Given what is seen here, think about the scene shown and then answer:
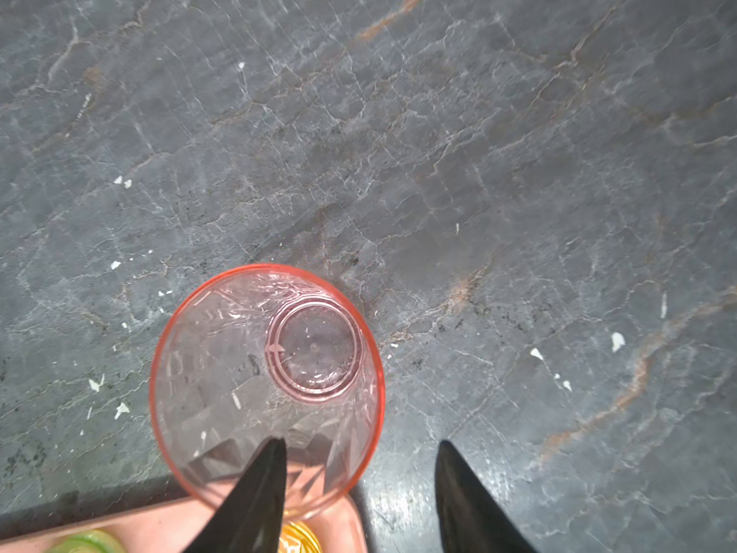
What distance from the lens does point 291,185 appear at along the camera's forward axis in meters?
0.202

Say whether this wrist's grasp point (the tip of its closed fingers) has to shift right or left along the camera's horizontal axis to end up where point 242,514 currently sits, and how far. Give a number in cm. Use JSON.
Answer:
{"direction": "left", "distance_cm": 2.3}

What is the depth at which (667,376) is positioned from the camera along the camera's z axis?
0.188 m

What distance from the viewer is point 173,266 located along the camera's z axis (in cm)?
20.2

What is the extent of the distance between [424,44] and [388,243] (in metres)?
0.124

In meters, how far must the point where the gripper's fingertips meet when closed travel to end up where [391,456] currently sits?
0.113

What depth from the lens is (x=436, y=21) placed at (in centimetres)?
20.2

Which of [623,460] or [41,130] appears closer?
[623,460]

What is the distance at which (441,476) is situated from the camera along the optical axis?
87mm

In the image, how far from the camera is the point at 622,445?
187 millimetres

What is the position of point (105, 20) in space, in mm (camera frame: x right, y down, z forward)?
(-184, -168, 211)

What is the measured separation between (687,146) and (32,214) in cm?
42.7

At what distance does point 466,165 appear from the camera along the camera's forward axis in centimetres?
19.8

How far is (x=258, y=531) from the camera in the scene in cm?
7.1

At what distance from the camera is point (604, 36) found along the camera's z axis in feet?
0.649

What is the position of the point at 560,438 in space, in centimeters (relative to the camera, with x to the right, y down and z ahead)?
(11.4, 9.1, 18.9)

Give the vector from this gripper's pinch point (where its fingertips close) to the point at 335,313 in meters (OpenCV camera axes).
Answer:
(-0.018, -0.029, 0.102)

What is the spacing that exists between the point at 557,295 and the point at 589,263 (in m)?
0.027

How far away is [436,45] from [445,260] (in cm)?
13.1

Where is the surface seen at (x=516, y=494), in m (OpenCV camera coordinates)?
(0.088, 0.122, 0.188)

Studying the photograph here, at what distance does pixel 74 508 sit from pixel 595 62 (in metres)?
0.430

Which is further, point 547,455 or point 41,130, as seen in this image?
point 41,130

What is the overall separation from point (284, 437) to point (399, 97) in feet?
0.701

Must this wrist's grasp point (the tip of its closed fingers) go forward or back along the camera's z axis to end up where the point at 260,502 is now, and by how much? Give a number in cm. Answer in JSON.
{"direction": "back", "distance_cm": 2.3}
